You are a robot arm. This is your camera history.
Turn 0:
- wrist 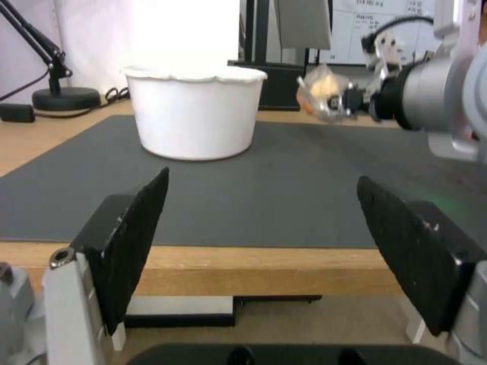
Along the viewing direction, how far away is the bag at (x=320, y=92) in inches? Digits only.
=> 18.5
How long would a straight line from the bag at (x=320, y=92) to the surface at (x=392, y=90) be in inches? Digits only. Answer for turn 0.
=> 5.4
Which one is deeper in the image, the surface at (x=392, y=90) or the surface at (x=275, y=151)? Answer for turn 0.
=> surface at (x=275, y=151)
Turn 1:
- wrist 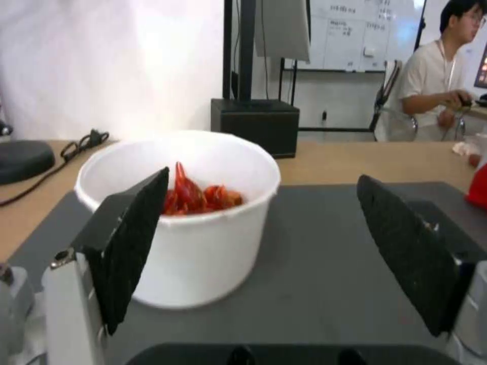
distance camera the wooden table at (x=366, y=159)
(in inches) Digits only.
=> 26.0
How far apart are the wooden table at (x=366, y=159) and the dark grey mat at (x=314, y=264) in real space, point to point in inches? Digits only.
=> 16.6
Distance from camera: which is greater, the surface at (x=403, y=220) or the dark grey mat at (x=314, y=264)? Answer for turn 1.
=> dark grey mat at (x=314, y=264)
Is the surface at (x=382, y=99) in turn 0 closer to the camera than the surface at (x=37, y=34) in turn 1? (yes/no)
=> yes
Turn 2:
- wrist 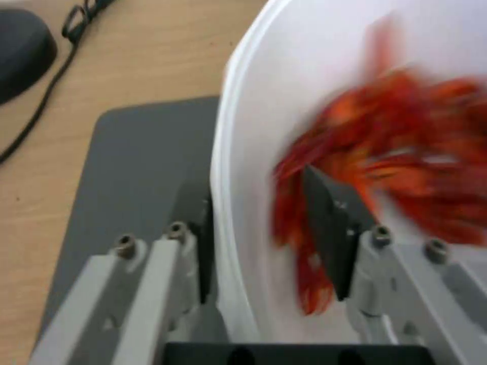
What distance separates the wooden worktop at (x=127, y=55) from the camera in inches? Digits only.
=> 12.3
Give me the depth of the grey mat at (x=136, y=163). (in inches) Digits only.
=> 8.7
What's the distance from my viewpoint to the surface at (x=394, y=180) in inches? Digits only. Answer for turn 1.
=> 22.1
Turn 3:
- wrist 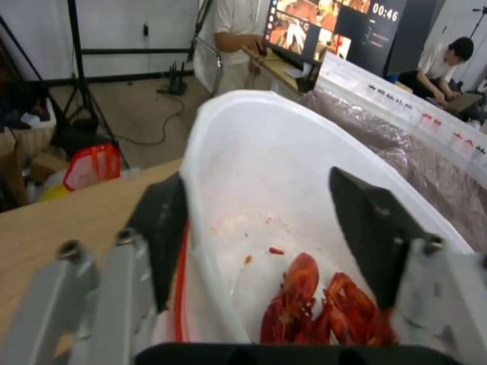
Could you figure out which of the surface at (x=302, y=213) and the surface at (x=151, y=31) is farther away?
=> surface at (x=151, y=31)
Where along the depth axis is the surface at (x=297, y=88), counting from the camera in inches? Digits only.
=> 49.1
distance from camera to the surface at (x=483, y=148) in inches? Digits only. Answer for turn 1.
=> 26.7
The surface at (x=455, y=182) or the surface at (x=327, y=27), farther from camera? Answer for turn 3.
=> surface at (x=327, y=27)
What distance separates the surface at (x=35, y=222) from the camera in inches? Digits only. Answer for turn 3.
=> 17.8
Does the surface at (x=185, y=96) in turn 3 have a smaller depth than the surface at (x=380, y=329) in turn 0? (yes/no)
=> no
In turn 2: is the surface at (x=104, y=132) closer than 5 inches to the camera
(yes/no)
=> no
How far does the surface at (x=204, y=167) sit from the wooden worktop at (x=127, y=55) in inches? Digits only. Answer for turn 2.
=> 7.3
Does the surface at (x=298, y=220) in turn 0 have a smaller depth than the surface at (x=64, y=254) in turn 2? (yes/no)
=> no
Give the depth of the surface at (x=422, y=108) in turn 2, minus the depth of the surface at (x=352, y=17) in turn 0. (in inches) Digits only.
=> -96.1
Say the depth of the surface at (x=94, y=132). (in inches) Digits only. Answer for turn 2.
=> 9.6
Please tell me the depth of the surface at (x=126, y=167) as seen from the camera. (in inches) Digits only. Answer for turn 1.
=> 14.2
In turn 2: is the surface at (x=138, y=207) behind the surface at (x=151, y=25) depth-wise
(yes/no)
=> no
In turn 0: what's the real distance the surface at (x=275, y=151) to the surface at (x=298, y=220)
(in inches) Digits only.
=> 6.7
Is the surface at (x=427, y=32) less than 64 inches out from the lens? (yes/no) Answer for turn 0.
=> no
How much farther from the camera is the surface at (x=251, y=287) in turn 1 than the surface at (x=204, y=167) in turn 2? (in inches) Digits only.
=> 3.2
